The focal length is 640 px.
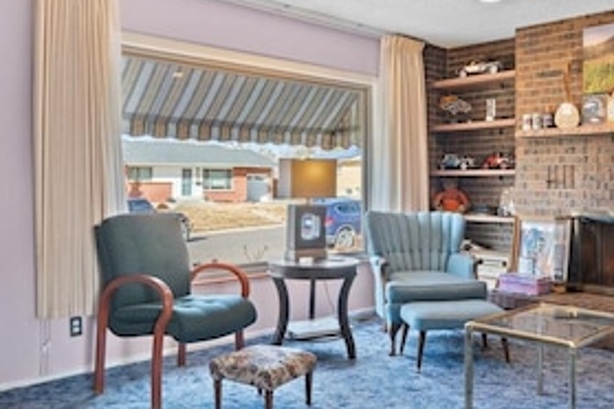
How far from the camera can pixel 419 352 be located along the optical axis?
3.94 metres

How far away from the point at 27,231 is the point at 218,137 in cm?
159

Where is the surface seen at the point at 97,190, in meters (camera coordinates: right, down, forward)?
(-1.22, -0.09, 3.89)

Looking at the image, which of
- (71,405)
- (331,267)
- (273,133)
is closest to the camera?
(71,405)

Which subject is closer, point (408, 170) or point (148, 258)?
point (148, 258)

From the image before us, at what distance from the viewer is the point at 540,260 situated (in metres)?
4.87

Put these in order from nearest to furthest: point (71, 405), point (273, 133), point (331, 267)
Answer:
1. point (71, 405)
2. point (331, 267)
3. point (273, 133)

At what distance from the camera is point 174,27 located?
4.29 m

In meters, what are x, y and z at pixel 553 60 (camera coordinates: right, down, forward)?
(2.00, -1.17, 5.00)

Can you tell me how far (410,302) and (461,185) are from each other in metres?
2.41

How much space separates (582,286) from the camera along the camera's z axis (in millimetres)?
4806

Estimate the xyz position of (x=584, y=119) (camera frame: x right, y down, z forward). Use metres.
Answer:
(2.14, -0.65, 4.76)

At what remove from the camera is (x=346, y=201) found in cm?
568

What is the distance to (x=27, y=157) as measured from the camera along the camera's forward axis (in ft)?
12.1

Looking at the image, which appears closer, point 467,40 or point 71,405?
point 71,405

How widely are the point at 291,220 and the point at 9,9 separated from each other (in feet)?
6.75

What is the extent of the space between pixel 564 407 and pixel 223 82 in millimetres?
3132

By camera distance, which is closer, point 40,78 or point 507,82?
point 40,78

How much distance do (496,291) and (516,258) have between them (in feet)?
1.24

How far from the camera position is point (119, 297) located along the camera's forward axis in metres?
3.71

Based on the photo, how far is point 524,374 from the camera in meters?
3.72

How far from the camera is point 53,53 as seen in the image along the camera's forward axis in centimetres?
369

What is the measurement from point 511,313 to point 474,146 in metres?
3.07
